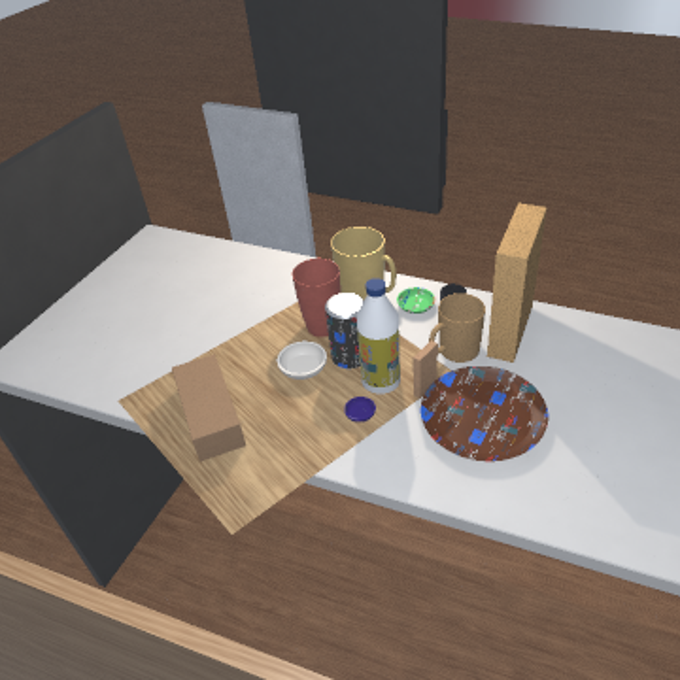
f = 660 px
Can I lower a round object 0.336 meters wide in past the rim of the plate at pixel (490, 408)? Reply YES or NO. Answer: NO
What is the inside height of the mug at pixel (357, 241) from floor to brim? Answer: around 0.118 meters
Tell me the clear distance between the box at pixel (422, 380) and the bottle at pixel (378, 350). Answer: around 0.034 meters
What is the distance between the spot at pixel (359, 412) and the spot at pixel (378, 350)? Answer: around 0.110 meters
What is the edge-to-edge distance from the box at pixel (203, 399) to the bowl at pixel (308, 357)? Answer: around 0.092 meters
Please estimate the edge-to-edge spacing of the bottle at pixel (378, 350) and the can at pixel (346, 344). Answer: around 0.013 meters
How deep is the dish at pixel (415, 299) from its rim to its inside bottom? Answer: around 0.013 meters
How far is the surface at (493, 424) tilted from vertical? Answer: around 90 degrees
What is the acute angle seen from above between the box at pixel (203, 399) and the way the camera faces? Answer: around 16 degrees
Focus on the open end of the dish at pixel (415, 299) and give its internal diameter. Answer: around 0.067 meters
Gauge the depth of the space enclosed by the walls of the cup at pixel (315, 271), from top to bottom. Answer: around 0.123 meters
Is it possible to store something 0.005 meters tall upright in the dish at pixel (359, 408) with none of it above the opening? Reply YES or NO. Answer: YES
